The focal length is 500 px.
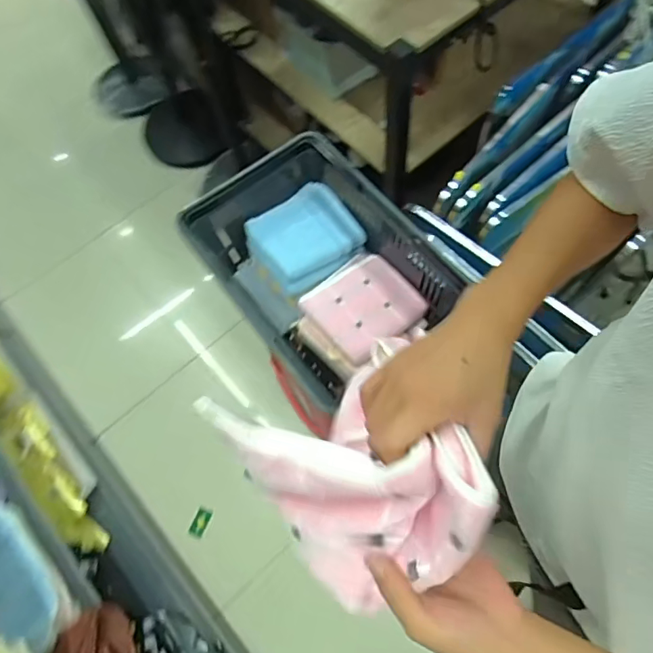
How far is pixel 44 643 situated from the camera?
3.133ft

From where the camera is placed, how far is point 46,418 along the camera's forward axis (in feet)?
4.83

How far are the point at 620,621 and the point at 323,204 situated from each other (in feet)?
2.83

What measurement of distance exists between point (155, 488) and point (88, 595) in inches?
20.18

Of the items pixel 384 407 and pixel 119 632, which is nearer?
pixel 384 407

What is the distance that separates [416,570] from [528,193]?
33.07 inches

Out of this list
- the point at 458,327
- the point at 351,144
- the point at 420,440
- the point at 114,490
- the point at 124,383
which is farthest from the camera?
the point at 124,383

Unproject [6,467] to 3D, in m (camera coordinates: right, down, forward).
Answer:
(-0.683, 0.300, 1.153)

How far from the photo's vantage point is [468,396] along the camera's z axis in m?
0.35

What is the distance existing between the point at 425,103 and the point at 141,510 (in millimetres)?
1369

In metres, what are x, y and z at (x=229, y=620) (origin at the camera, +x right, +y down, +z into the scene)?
(-0.267, 0.821, 1.466)

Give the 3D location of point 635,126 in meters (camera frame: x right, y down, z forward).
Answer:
(0.199, -0.128, 0.303)

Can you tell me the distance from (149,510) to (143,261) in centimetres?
104.3

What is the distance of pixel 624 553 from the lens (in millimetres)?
334

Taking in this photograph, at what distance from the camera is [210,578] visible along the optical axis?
1.47 meters

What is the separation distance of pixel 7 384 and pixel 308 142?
3.549 ft

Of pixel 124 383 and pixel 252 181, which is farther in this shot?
pixel 124 383

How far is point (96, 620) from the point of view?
3.193ft

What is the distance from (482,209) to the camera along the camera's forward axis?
1018 mm

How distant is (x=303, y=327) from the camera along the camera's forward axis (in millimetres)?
1003

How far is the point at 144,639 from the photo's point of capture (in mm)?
1222

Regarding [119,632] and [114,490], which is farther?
[114,490]

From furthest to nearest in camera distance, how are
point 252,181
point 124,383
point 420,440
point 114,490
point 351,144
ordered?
point 124,383
point 114,490
point 351,144
point 252,181
point 420,440
